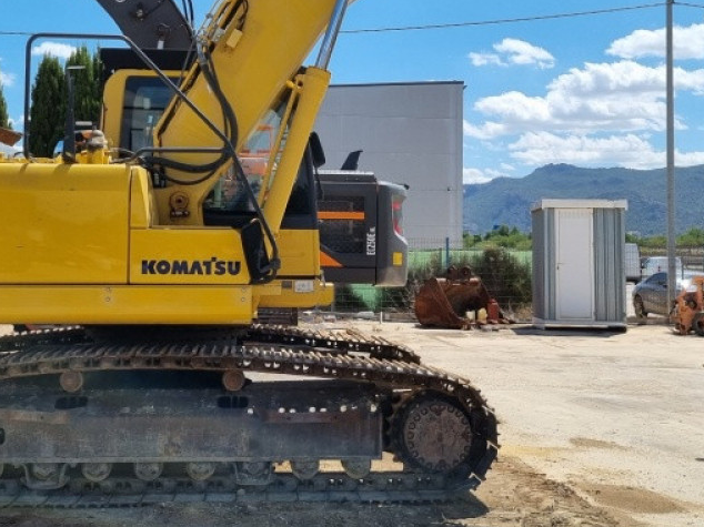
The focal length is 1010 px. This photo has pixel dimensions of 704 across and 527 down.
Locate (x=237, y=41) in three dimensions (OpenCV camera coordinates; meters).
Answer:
(-0.83, -1.60, 7.15)

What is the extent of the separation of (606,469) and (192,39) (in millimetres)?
4787

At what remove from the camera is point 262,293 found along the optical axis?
23.3 ft

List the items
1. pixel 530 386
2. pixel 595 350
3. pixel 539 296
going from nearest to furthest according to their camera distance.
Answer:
pixel 530 386
pixel 595 350
pixel 539 296

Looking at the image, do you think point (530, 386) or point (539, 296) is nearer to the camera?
point (530, 386)

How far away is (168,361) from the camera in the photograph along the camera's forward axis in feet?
22.0

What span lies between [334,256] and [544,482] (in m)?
3.88

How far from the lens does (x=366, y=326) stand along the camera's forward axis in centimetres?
2256

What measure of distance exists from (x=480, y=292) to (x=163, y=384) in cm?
1694

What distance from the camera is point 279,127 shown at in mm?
7271

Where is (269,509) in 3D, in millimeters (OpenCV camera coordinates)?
(-550, 1617, 6857)

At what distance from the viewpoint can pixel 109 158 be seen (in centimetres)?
696

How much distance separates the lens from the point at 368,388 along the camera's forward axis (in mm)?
7197

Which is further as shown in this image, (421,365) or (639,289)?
(639,289)

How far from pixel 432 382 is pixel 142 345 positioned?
2005 mm

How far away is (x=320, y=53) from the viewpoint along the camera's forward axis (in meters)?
7.20

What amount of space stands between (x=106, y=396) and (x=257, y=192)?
1740mm

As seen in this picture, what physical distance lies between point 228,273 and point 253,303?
338 mm

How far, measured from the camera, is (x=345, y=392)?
7136 mm

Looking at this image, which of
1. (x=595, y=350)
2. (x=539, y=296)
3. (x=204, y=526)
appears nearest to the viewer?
(x=204, y=526)

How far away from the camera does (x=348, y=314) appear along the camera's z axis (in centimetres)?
2516

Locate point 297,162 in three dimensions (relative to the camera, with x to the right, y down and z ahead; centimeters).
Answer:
(-39, -72, 712)

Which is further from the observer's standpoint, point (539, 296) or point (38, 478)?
point (539, 296)
